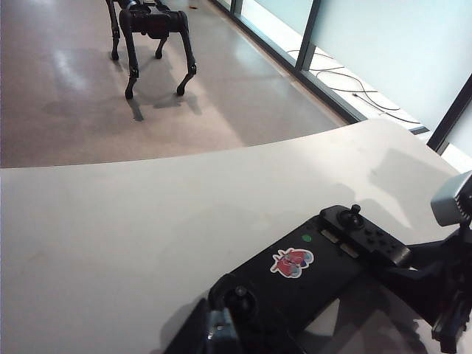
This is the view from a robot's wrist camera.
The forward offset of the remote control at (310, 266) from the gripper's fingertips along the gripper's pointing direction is 19.1 centimeters.
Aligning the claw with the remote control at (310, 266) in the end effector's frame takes 7.6 centimeters to the right and 16.5 centimeters down.
